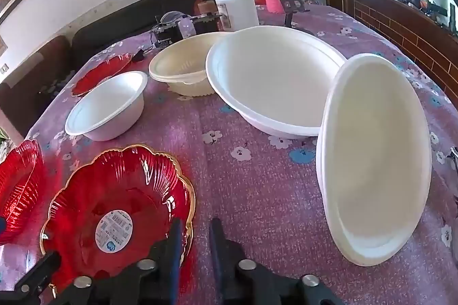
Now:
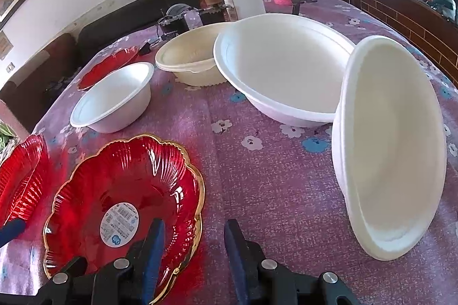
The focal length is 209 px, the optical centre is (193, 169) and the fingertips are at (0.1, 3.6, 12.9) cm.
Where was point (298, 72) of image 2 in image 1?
[287, 84]
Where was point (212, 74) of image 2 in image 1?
[203, 85]
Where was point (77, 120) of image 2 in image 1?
[72, 128]
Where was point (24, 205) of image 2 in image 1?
[19, 210]
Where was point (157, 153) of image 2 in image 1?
[150, 164]
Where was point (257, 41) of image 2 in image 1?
[248, 53]
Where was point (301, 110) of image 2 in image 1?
[287, 124]
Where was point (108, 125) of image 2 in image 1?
[102, 133]
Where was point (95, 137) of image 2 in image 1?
[88, 145]
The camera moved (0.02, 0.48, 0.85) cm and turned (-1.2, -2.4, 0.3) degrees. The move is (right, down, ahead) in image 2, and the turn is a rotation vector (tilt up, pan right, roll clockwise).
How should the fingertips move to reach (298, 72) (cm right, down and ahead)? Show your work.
Match in image 1: (287, 84)
Lens distortion: too large to triangulate
Depth by eye ≈ 18.6 cm
Right of the camera ≈ 11.3 cm
Down from the camera ≈ -10.6 cm
Offset = (right, down, depth) - fingertips = (11.3, -10.6, 18.6) - (0.1, 3.6, 12.9) = (11.2, -14.2, 5.7) cm
Would the fingertips close on that exact spot? no
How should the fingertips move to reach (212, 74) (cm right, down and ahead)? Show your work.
Match in image 1: (203, 85)
Lens distortion: small
With the camera's turn undone = (203, 85) rotated by (1.2, 2.4, -0.3) degrees = (211, 80)
Disparity in y = 80 - 74 = 6 px, too small to triangulate
Depth by eye ≈ 21.8 cm
Right of the camera ≈ 2.2 cm
Down from the camera ≈ -10.9 cm
Offset = (right, down, depth) - fingertips = (2.2, -10.9, 21.8) - (0.1, 3.6, 12.9) = (2.1, -14.5, 8.9) cm
Would the fingertips close on that exact spot? no
